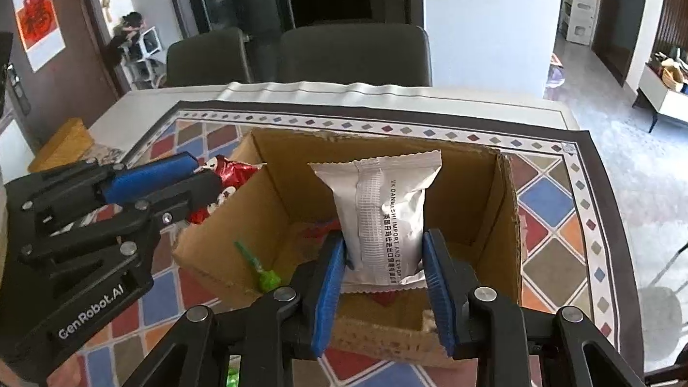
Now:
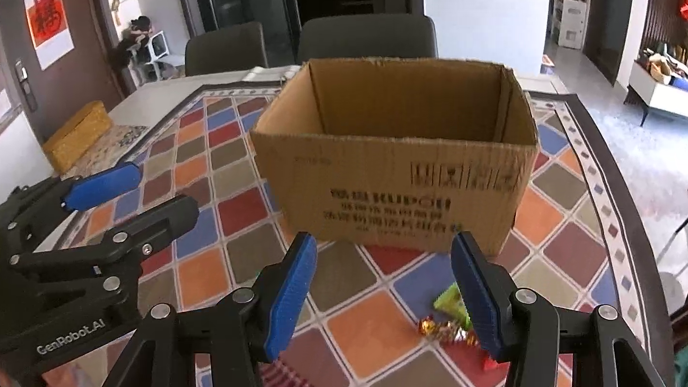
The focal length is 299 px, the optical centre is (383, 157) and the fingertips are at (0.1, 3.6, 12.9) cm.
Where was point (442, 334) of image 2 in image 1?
out of view
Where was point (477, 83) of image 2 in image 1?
[464, 165]
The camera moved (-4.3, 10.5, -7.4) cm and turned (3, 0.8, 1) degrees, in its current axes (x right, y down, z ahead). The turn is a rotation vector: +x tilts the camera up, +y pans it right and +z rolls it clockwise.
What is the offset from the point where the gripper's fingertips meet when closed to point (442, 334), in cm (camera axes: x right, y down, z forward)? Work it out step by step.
In image 1: out of view, so can't triangulate
Depth by eye ~ 21.9 cm
Right of the camera ~ 4.9 cm
Down from the camera ~ 15.0 cm
Offset = (right, down, depth) - fingertips = (4.9, 15.0, 21.9) - (0.1, 3.6, 12.9) = (4.8, 11.4, 9.0) cm
Would the fingertips close on that exact spot? no
